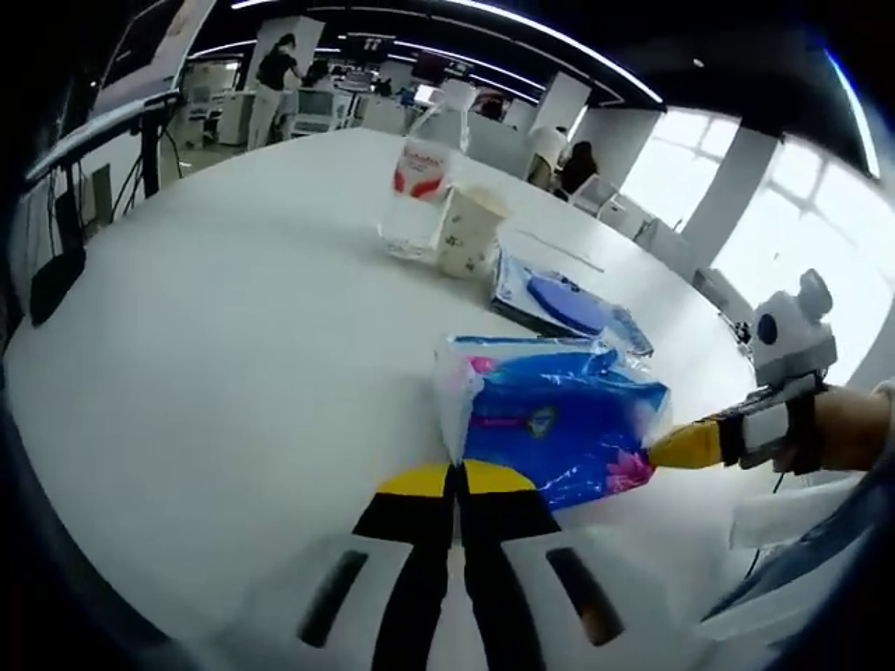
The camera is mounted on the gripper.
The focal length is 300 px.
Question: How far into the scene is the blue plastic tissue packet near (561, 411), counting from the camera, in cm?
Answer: Roughly 13.3cm.

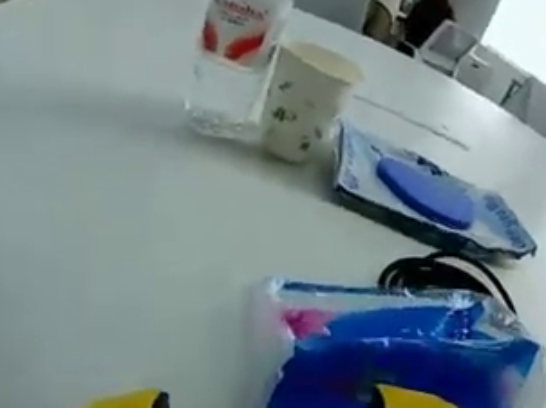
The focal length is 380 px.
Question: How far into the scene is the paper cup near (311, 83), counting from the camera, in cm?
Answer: Roughly 24.2cm.

